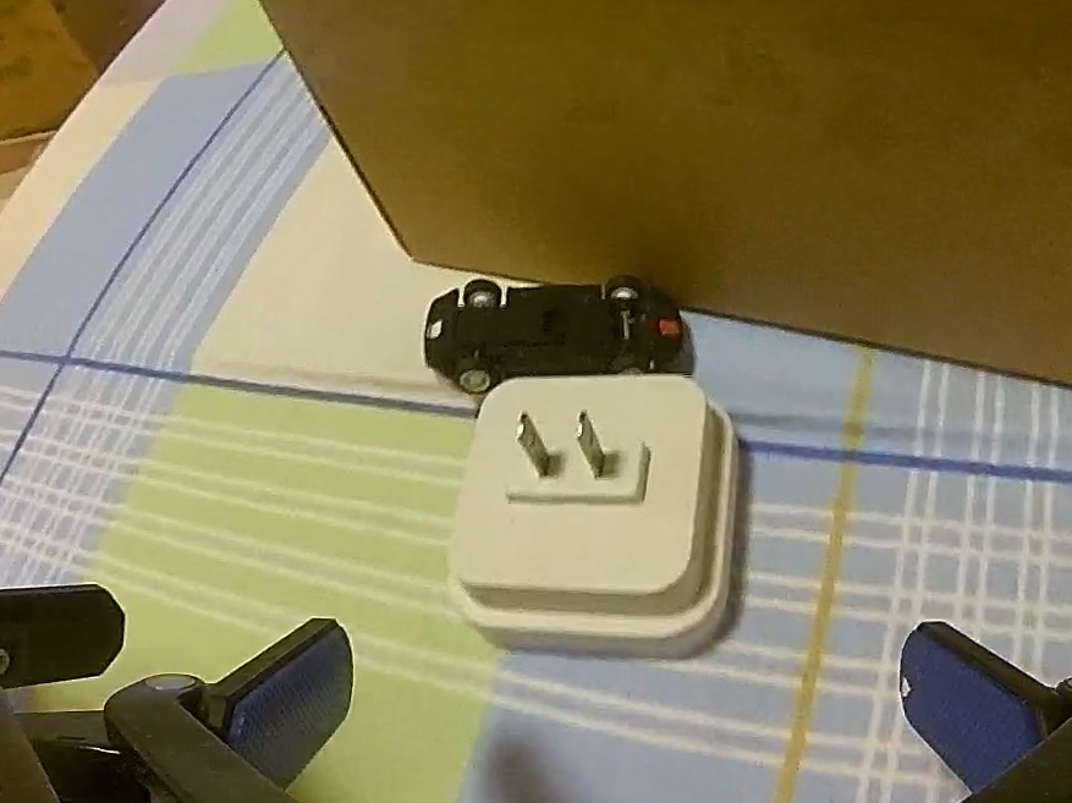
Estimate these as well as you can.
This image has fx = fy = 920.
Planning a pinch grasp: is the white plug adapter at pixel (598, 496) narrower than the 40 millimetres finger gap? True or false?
False.

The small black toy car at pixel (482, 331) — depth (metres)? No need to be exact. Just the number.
0.23

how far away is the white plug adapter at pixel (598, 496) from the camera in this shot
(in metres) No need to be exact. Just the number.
0.19

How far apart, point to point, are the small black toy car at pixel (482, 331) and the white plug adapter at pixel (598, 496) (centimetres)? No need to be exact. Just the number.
6

